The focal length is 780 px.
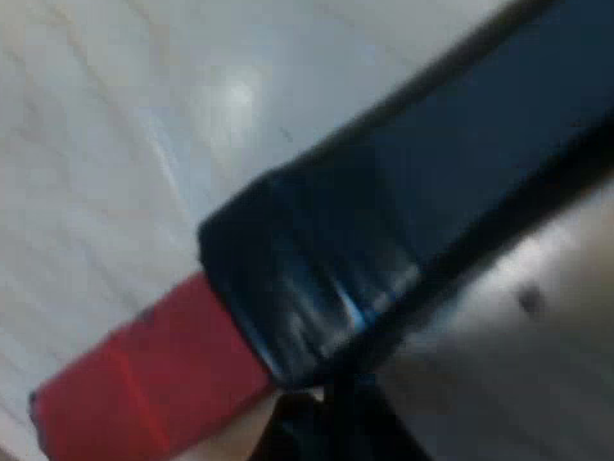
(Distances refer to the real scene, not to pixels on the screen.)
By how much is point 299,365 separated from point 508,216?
0.033 metres

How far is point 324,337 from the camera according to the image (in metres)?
0.100

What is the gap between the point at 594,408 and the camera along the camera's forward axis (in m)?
0.108

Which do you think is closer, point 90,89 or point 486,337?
point 486,337

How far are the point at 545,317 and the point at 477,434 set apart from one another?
2.2 centimetres

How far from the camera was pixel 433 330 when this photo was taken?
0.119 meters

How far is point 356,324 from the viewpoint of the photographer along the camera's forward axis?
0.324 ft

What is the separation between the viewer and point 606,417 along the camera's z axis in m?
0.108

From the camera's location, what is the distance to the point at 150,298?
0.147 m

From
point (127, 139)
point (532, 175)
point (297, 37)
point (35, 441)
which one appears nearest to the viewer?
point (532, 175)

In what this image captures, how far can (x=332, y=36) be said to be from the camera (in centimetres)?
11.9

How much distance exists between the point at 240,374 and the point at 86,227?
0.193ft

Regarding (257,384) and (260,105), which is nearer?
(257,384)

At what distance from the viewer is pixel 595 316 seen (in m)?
0.106

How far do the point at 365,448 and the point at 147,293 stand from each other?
6.8 cm

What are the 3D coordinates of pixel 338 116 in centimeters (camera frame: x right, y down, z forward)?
(0.5, -1.8, 12.1)

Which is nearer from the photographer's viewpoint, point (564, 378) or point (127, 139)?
point (564, 378)

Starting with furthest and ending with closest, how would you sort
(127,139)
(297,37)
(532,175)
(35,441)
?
(35,441), (127,139), (297,37), (532,175)

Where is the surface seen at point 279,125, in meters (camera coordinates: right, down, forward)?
(-0.004, -0.017, 0.127)

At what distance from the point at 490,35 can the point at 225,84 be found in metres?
0.047

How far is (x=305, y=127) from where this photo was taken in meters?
0.124

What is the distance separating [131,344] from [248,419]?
3.3cm

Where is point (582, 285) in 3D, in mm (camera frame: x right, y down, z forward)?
(38, 8, 106)
